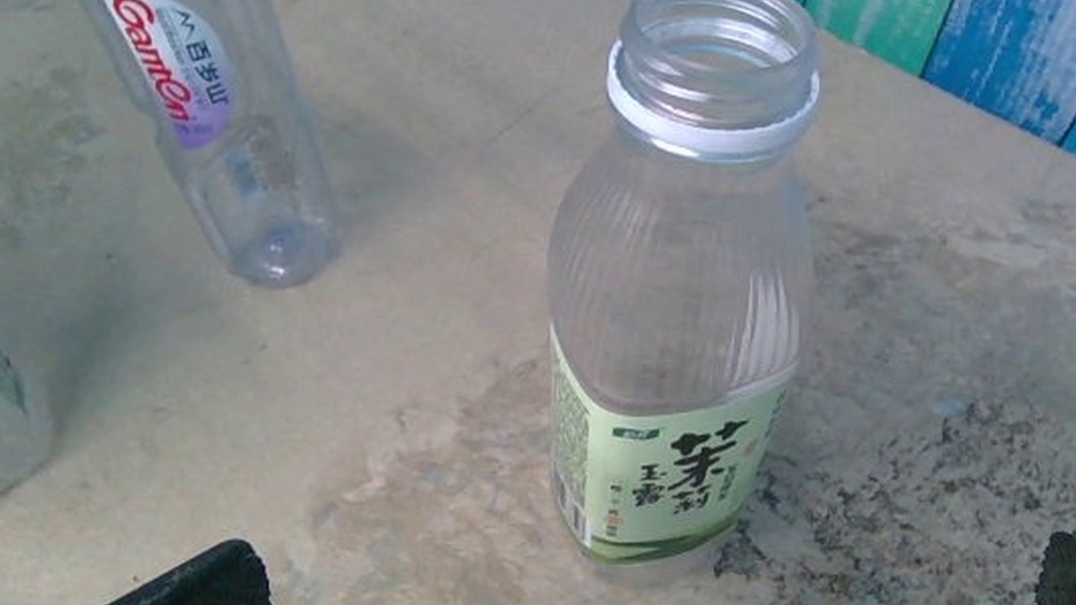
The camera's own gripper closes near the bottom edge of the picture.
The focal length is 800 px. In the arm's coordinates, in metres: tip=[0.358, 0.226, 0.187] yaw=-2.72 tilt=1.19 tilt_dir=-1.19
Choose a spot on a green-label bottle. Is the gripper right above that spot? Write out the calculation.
Green-label bottle: at (682, 298)
Spot straight below the gripper: below the picture
Offset right in the picture ≈ 0.009 m
Offset up in the picture ≈ 0.073 m
Picture right, in the arm's axes = (cos(yaw), sin(yaw)) = (cos(-2.72), sin(-2.72)) = (-0.912, -0.409)
Picture up, in the arm's axes = (-sin(yaw), cos(yaw)) = (0.409, -0.912)
Move = offset right × picture right + offset up × picture up = 0.009 × (-0.912, -0.409) + 0.073 × (0.409, -0.912) = (0.022, -0.070) m
Target = tip + move = (0.358, 0.226) + (0.022, -0.070) = (0.380, 0.156) m
Length of the move = √(0.022² + (-0.070)²) = 0.073 m
Lined up (within 0.02 m)? 0.073 ≥ 0.02, so no
